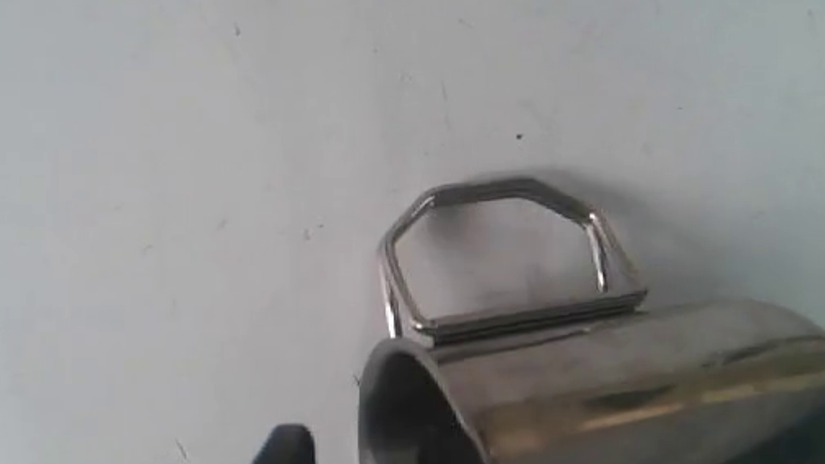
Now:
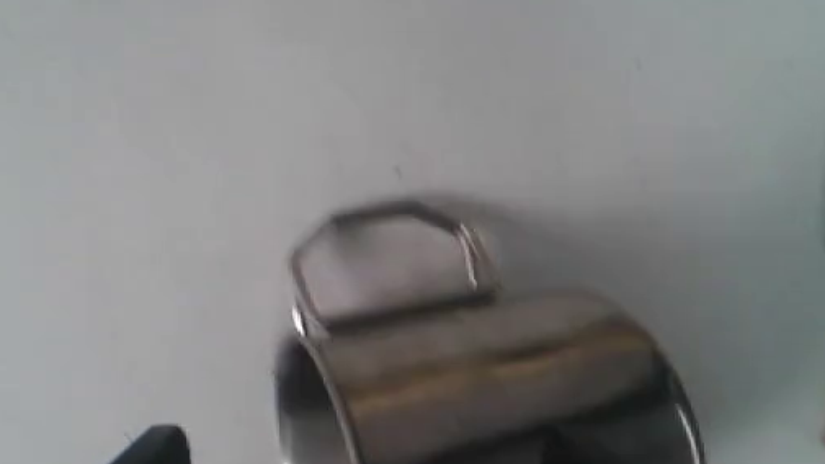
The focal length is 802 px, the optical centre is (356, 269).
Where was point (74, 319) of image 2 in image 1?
[120, 302]
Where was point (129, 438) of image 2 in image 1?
[180, 451]
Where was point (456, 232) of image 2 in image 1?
[583, 221]
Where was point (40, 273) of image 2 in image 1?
[81, 244]
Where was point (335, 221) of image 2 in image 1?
[436, 198]
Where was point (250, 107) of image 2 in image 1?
[343, 54]
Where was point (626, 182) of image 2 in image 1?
[782, 169]
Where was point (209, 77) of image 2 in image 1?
[296, 15]
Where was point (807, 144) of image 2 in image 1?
out of view
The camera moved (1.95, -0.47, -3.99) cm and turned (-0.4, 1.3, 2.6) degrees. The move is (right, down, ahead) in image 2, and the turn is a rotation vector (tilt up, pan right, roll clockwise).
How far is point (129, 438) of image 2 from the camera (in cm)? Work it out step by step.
Same point in image 1: (180, 451)
Lens distortion: small
Without the rotation = (180, 451) rotated by (0.4, -1.3, -2.6) degrees = (169, 454)
Disparity in x = 169 - 129 = 40 px
Pixels from centre = 169 - 356 = -187 px
Depth = (focal length · move right - pixels from centre · move ahead) / disparity = (802 · 1.95 - (-187) · (-3.99)) / 40 = (1563.9 - 746.13) / 40 = 817.77 / 40 = 20.4 cm
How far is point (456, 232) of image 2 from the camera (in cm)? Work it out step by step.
Same point in image 1: (583, 221)
Lens distortion: small
Without the rotation = (583, 221) rotated by (0.4, -1.3, -2.6) degrees = (561, 206)
Disparity in x = 561 - 456 = 105 px
Pixels from centre = 561 - 356 = 205 px
Depth = (focal length · move right - pixels from centre · move ahead) / disparity = (802 · 1.95 - 205 · (-3.99)) / 105 = (1563.9 - (-817.95)) / 105 = 2381.85 / 105 = 22.7 cm
